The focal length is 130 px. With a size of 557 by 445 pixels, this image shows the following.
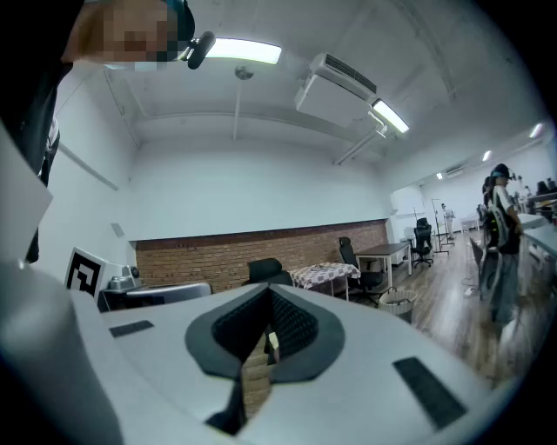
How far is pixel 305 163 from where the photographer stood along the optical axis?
2306 mm

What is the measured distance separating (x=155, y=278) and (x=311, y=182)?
9.485 feet

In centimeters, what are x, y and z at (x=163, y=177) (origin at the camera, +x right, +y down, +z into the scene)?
(-155.0, -65.0, 150.4)

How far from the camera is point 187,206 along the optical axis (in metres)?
1.57

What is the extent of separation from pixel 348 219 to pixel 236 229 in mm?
2134

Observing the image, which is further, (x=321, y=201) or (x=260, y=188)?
(x=321, y=201)

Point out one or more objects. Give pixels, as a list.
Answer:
- basket [399,305]

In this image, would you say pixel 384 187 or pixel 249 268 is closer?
pixel 249 268

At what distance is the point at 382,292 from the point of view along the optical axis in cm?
179.9

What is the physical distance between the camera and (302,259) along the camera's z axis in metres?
2.10

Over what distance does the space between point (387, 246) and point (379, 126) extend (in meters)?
2.40

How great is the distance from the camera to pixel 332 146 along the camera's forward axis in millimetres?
2498

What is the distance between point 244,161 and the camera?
1937mm

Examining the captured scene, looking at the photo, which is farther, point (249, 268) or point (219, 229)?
point (219, 229)

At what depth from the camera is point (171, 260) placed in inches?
58.81

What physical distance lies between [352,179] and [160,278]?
4.05 metres

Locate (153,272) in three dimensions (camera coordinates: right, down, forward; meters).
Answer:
(-1.619, 0.679, 1.372)

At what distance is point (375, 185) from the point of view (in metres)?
2.98
